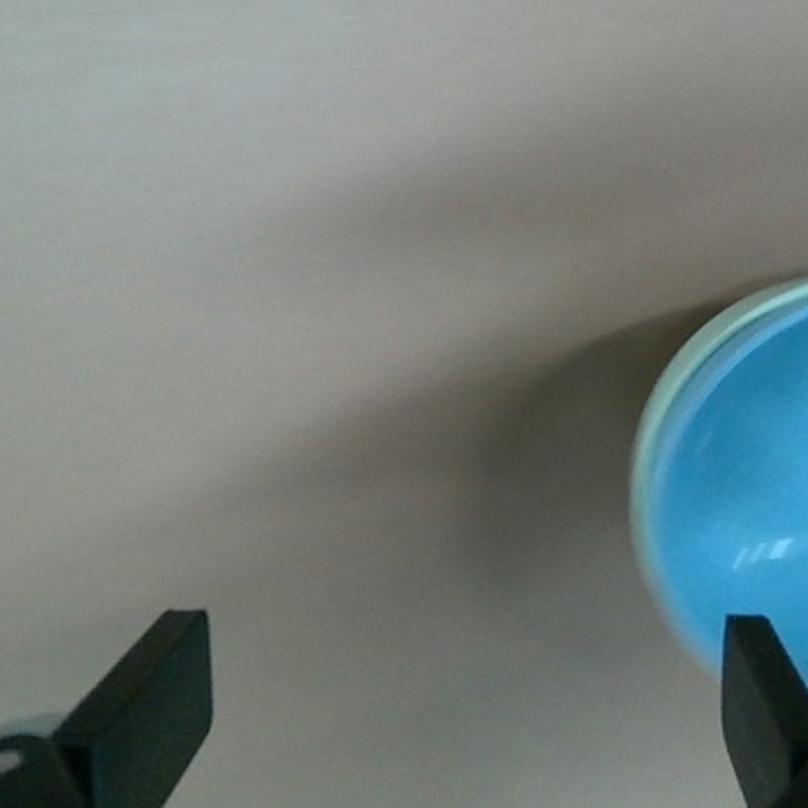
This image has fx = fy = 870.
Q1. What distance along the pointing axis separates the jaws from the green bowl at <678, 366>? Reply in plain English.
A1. 13.0 cm or so.

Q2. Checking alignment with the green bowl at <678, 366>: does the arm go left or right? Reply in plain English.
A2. Right for the green bowl at <678, 366>.

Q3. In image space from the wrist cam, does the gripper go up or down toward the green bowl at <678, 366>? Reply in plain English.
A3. Should be up.

